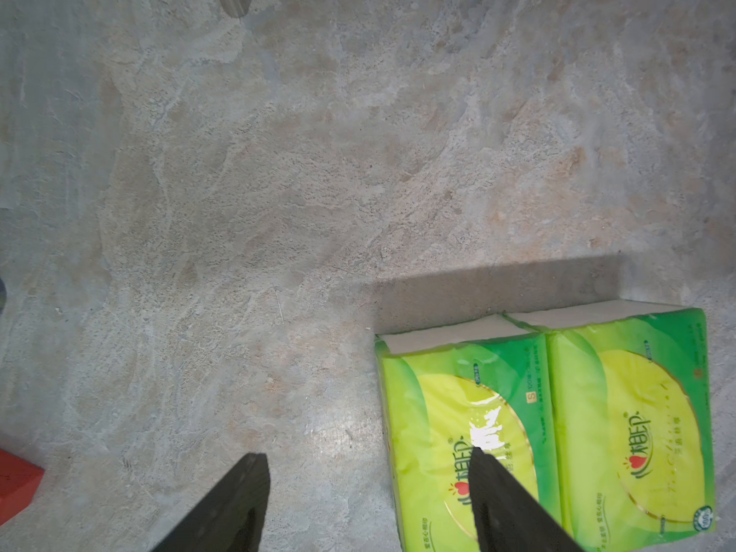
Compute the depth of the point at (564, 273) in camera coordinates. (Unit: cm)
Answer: 23.3 centimetres.
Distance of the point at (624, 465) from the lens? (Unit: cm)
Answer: 17.0 centimetres.
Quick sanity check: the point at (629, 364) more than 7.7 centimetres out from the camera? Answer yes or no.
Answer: Yes.
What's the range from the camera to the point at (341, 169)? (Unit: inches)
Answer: 8.8 inches.
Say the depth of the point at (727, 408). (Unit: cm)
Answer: 24.2 centimetres.
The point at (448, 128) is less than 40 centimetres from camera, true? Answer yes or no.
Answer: Yes.
